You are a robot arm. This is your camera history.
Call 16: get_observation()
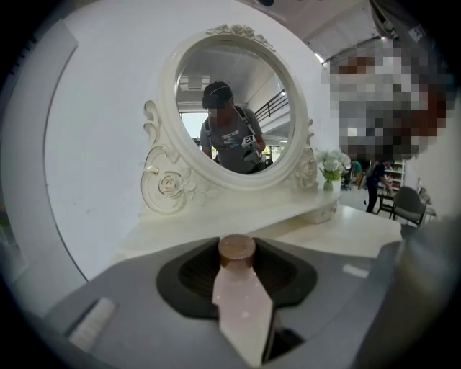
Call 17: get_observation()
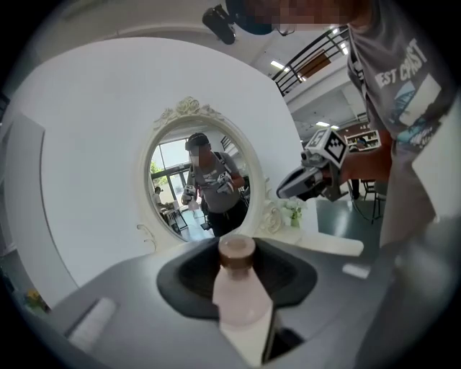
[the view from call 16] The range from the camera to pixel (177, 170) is 0.260 m.
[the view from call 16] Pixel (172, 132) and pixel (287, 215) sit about 0.376 m from each other.
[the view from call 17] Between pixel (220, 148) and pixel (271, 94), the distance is 0.759 m.
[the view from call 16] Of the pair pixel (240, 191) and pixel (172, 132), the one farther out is pixel (240, 191).
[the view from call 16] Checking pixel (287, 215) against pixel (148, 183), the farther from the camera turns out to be pixel (287, 215).
